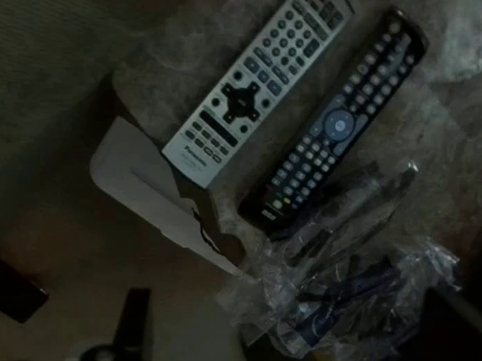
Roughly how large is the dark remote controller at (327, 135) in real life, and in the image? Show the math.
Physical size ~ 20.9 cm
Edge pixels: (258, 227), (413, 23)
Size in pixels = sqrt((413 - 258)**2 + (227 - 23)**2) = 256 px
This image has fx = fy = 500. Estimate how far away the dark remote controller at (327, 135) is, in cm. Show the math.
Distance from the camera = focal length * physical size / size in pixels = 500 * 20.9 / 256 = 40.8 cm
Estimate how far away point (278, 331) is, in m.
0.48
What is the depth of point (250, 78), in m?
0.41
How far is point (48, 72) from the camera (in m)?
0.31
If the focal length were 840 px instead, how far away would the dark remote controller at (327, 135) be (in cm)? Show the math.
Distance from the camera = focal length * physical size / size in pixels = 840 * 20.9 / 256 = 68.6 cm
